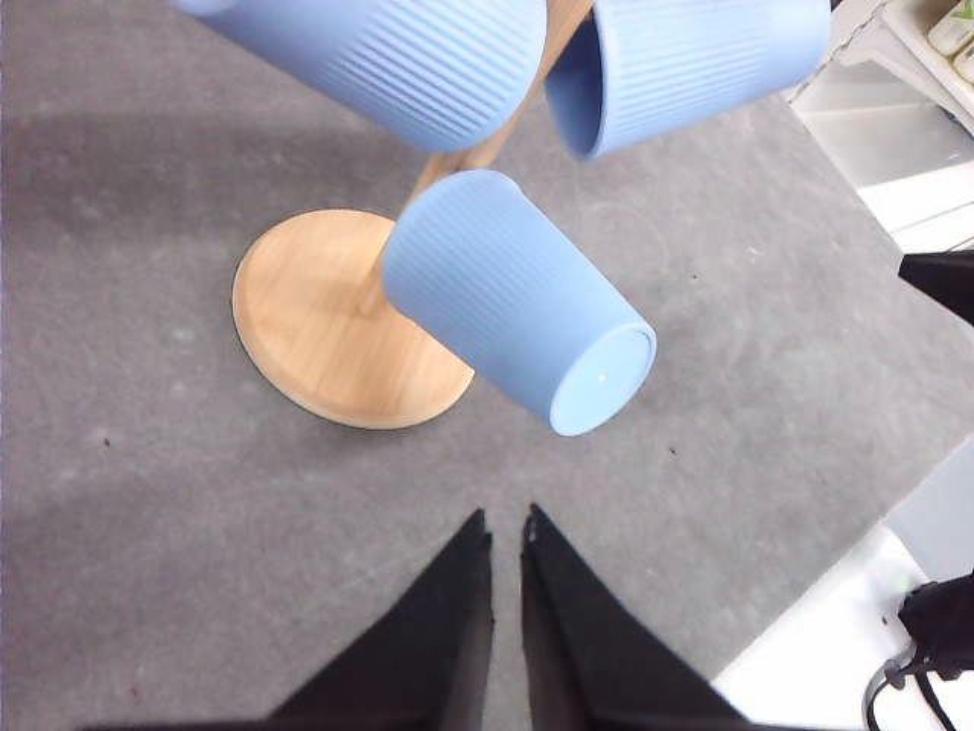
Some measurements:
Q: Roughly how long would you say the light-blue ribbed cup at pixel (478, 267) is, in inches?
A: about 4.8 in
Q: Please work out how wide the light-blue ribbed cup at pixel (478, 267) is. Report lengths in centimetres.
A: about 6.3 cm
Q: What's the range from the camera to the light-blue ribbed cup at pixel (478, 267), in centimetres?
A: about 26.5 cm
